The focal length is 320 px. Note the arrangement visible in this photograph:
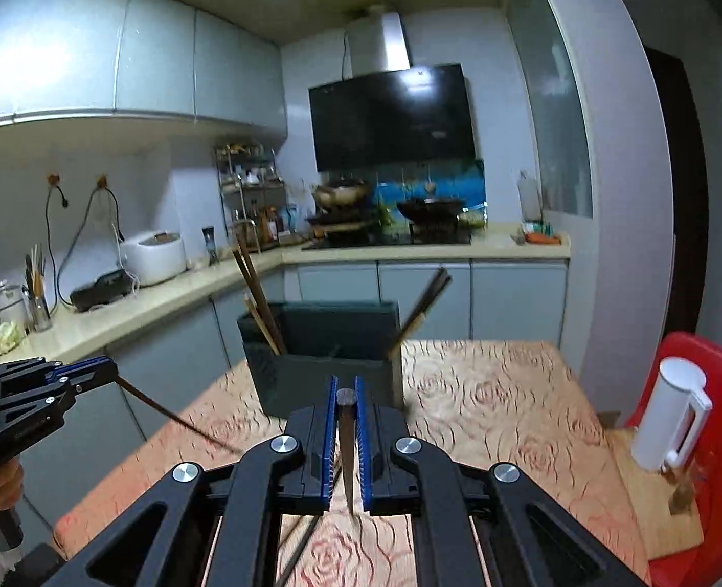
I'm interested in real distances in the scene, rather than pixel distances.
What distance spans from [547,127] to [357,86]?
0.98 m

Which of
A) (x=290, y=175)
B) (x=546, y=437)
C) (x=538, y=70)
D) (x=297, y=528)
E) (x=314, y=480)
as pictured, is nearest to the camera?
(x=314, y=480)

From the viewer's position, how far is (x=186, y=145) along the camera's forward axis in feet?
4.05

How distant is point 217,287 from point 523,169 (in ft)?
5.06

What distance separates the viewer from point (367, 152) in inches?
60.45

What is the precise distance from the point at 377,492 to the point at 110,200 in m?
1.65

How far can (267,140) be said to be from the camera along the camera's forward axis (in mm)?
1685

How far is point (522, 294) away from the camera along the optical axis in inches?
42.51

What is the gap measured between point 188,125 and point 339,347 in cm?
128.5

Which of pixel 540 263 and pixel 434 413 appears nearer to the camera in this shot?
pixel 434 413

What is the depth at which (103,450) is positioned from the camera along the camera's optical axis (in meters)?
0.53

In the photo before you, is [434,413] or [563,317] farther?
[563,317]

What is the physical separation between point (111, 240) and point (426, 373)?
1462 millimetres

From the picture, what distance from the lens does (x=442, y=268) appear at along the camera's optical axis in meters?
0.30

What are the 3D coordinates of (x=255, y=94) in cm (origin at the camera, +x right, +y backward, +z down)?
(-56.5, -142.7, -111.2)

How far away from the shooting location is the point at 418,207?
1.26m

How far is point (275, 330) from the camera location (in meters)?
0.39

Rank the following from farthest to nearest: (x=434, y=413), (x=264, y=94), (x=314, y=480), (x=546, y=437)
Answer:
(x=264, y=94), (x=434, y=413), (x=546, y=437), (x=314, y=480)

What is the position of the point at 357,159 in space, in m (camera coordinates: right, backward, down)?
(-0.012, -1.564, -0.709)

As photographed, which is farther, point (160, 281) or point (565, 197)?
point (160, 281)

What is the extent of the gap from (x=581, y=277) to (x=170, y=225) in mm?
1699

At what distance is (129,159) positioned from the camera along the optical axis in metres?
1.16

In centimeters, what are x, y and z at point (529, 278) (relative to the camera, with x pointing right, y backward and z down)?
(63.0, -105.5, -6.1)
